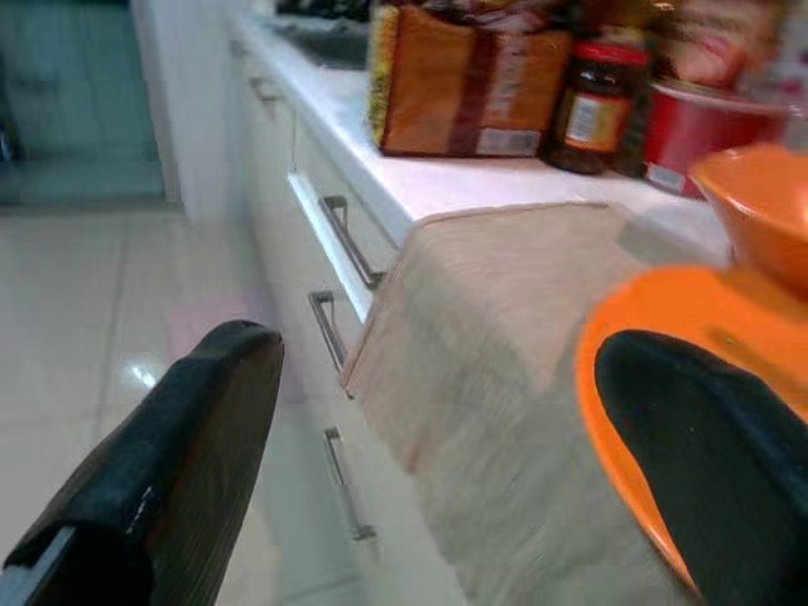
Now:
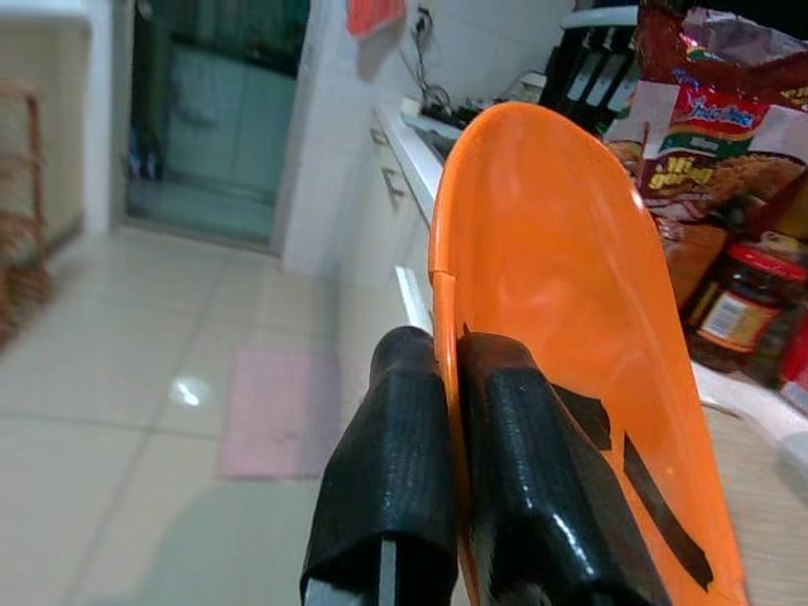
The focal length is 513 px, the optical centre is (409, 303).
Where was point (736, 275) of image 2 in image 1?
[584, 74]
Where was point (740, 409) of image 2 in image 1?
[605, 199]
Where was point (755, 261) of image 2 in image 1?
[599, 54]
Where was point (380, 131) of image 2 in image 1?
[238, 41]
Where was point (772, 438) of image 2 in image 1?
[633, 215]
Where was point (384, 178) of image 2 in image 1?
[253, 89]
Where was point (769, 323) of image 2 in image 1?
[626, 116]
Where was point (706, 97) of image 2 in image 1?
out of view
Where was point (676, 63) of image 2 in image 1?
out of view
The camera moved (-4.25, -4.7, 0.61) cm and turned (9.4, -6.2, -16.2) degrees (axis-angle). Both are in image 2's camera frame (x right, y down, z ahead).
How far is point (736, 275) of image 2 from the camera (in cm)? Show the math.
In image 1: (584, 74)
Lens distortion: small
Without the rotation = (584, 74) rotated by (-9.4, 6.2, 16.2) degrees = (684, 224)
Parallax in x = 684 − 736 = -52 px
Pixels from centre = 684 − 409 = 275 px
Depth = (focal length × move right − pixels from centre × move ahead) ÷ parallax = (513 × (-4.25) − 275 × 0.61) ÷ (-52) = (-2180.25 − 167.75) ÷ (-52) = -2348 ÷ (-52) = 45.2 cm
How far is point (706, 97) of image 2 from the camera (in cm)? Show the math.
In image 1: out of view, so can't triangulate
Estimated depth ≈ 40.8 cm
